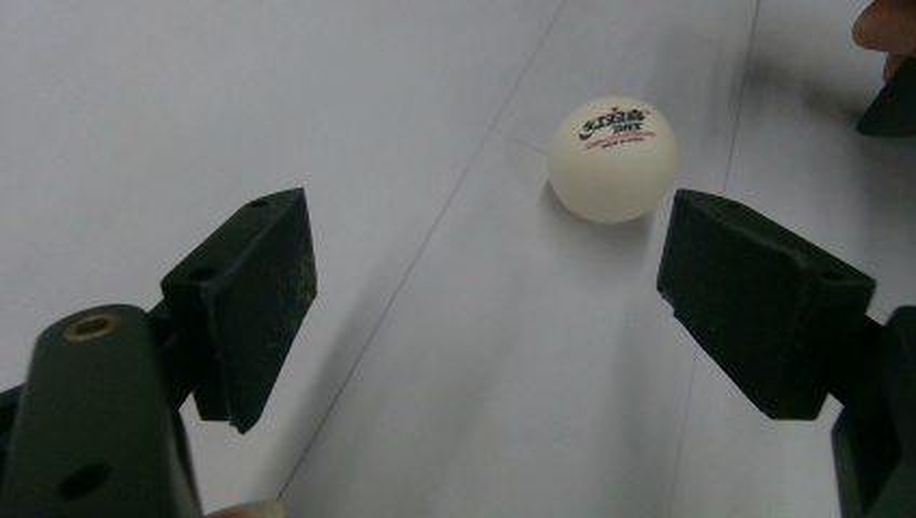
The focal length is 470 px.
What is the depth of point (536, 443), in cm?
12.4
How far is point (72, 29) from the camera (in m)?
0.166
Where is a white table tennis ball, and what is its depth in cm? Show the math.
Position in the image: (614, 143)
Opposite edges: (551, 158), (677, 158)
Size in pixels = 677 − 551 = 126 px
True size ≈ 3.6 cm
Distance = focal length × true size ÷ size in pixels = 470 × 3.6 ÷ 126 = 13.4 cm
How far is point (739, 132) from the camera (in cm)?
20.4
